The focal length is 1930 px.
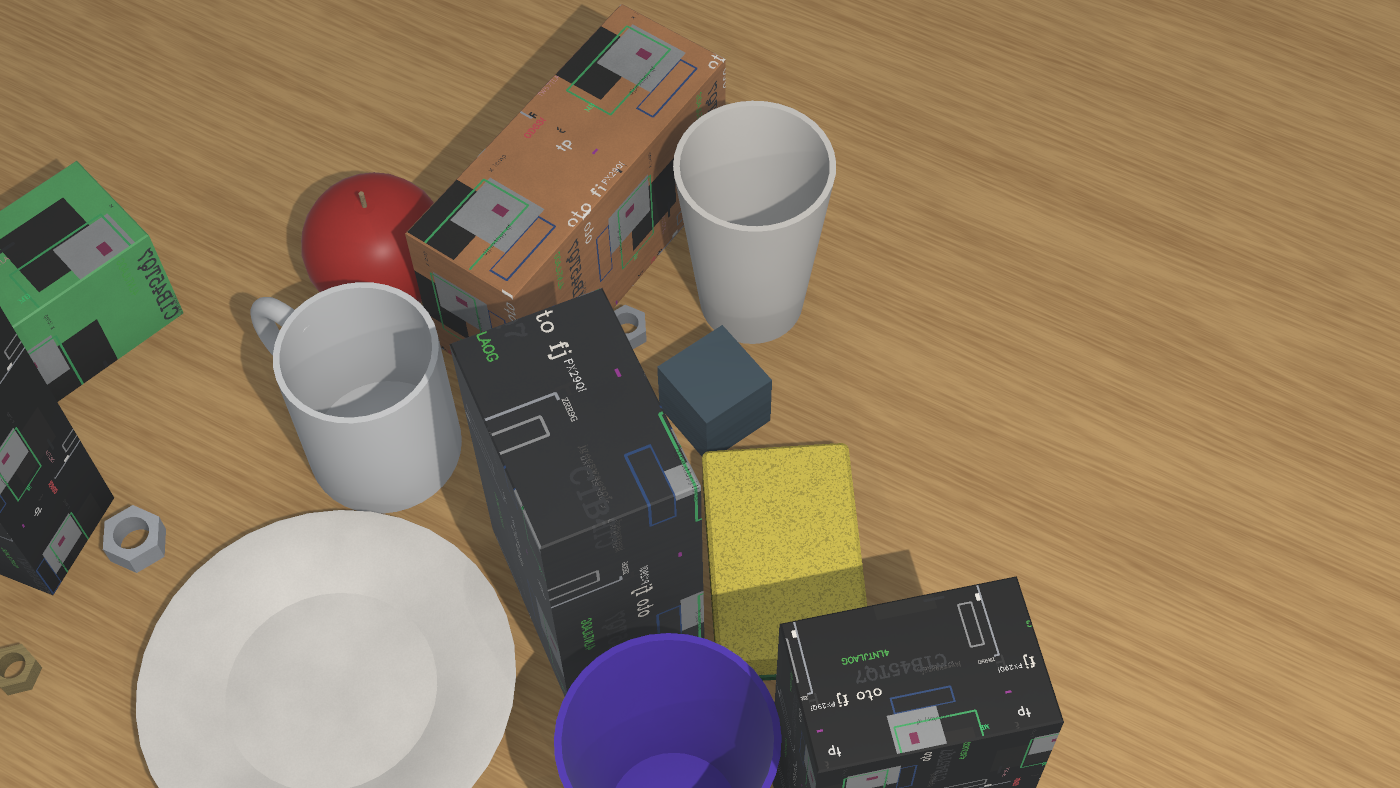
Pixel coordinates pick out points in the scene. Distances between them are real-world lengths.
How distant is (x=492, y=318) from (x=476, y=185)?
2.48 inches

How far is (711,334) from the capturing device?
36.76 inches

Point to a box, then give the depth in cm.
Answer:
(569,183), 90.7 cm

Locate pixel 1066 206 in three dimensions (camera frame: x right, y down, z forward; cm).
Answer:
(19.3, -9.9, 101.8)

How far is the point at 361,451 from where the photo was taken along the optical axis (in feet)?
2.876

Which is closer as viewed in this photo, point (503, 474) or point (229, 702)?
point (503, 474)

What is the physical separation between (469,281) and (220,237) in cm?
19.3

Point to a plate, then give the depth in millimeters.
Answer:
(328, 662), 888 millimeters

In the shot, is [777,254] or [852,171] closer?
[777,254]

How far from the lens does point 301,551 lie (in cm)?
90.7

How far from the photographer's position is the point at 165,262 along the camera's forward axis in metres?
1.006

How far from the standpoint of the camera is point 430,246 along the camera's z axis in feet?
2.921

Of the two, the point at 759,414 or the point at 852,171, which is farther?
the point at 852,171

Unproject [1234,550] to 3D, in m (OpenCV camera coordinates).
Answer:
(0.254, 0.074, 0.916)

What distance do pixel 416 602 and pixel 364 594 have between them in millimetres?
26

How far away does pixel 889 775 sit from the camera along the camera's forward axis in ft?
2.320

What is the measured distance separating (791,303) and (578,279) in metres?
0.107

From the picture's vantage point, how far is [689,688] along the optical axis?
2.680ft

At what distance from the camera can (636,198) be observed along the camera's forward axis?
94.0cm
